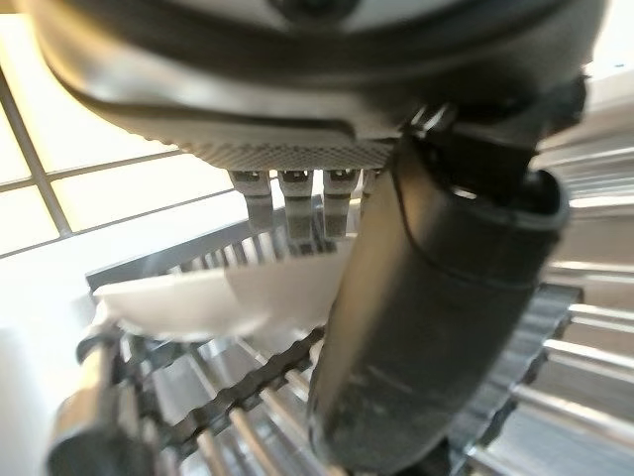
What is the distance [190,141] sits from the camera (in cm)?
7.0

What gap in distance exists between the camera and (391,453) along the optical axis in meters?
0.079

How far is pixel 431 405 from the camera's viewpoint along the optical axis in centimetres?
6.7

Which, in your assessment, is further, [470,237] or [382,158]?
[382,158]

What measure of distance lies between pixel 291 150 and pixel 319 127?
12 millimetres

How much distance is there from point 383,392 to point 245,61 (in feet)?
0.230

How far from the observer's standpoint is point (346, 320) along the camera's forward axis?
6.9cm

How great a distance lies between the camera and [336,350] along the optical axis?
0.074 m

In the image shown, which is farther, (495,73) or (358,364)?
(358,364)

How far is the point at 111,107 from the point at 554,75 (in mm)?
80

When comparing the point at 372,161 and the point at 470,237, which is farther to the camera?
the point at 372,161

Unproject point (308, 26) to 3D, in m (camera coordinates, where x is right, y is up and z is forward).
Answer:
(-0.003, 0.033, 0.045)

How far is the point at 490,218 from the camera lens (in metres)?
0.047

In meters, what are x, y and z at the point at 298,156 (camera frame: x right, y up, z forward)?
(-0.008, 0.024, 0.076)

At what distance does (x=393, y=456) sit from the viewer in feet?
0.260

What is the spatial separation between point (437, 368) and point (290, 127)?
5.9 cm

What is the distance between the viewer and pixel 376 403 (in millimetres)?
70

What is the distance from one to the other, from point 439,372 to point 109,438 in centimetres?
7.4

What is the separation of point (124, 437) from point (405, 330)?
2.81 inches

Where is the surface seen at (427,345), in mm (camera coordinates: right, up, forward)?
(19, -19, 60)

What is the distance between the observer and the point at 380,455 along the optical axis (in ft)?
0.261
